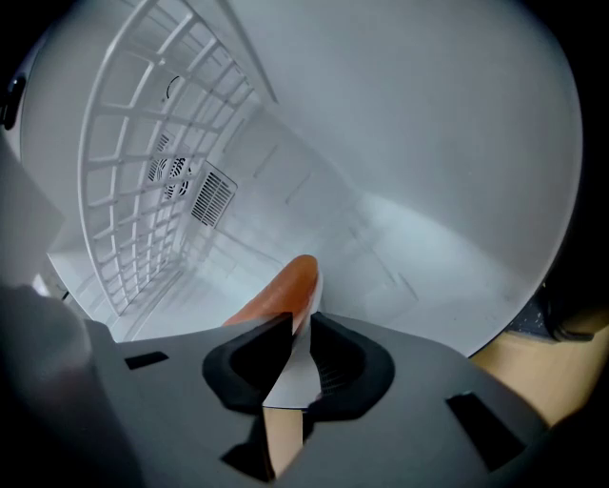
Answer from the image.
Say which is nearer to the lens: pixel 193,252 or pixel 253,159. pixel 253,159
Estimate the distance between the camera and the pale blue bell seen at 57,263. not found
Point to a vent. 209,194
